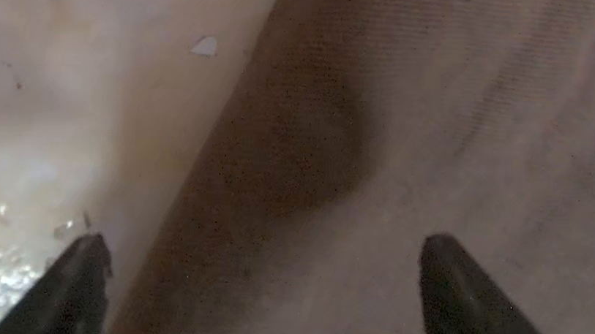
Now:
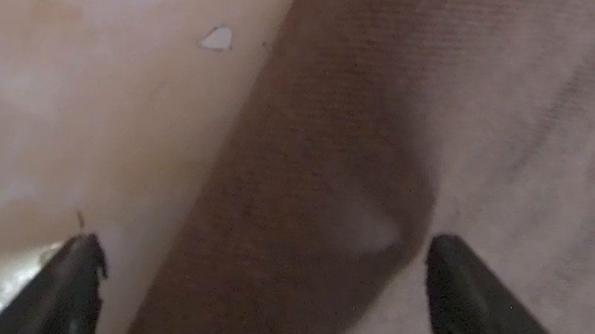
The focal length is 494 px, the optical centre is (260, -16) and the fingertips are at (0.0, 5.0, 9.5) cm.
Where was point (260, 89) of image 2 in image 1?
[240, 89]
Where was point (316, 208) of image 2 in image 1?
[284, 181]
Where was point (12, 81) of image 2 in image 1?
[35, 79]
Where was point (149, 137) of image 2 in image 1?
[147, 130]
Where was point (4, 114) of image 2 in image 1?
[28, 107]
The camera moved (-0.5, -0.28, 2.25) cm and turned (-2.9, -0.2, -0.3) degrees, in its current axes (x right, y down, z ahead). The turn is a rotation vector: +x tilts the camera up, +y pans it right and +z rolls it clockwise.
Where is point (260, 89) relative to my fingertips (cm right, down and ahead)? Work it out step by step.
In image 1: (240, 89)
Lens distortion: small
Corrected for the turn = (240, 89) rotated by (2.9, 0.2, 0.3) degrees = (241, 63)
Parallax in y = 63 - 89 = -26 px
Pixels from centre = 63 - (-16) = 79 px
Depth = (focal length * move down - pixels from centre * move ahead) / parallax = (494 * (-0.28) - 79 * 2.25) / (-26) = (-138.32 - 177.75) / (-26) = -316.07 / (-26) = 12.2 cm
Right of the camera ~ 0.0 cm
Down from the camera ~ 2.4 cm
From the fingertips = (right, down, depth) - fingertips = (0.0, 2.4, 12.2) - (0.0, 5.0, 9.5) = (0.0, -2.6, 2.7) cm
Would the fingertips close on that exact spot? no
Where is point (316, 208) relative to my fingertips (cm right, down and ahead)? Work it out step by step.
In image 1: (284, 181)
Lens distortion: small
Corrected for the turn = (284, 181) rotated by (2.9, 0.2, 0.3) degrees = (284, 153)
Parallax in y = 153 - 208 = -55 px
Pixels from centre = 153 - (-16) = 169 px
Depth = (focal length * move down - pixels from centre * move ahead) / parallax = (494 * (-0.28) - 169 * 2.25) / (-55) = (-138.32 - 380.25) / (-55) = -518.57 / (-55) = 9.4 cm
Right of the camera ~ 1.1 cm
Down from the camera ~ 4.0 cm
From the fingertips = (right, down, depth) - fingertips = (1.1, 4.0, 9.4) - (0.0, 5.0, 9.5) = (1.1, -1.0, -0.1) cm
Would the fingertips close on that exact spot? yes
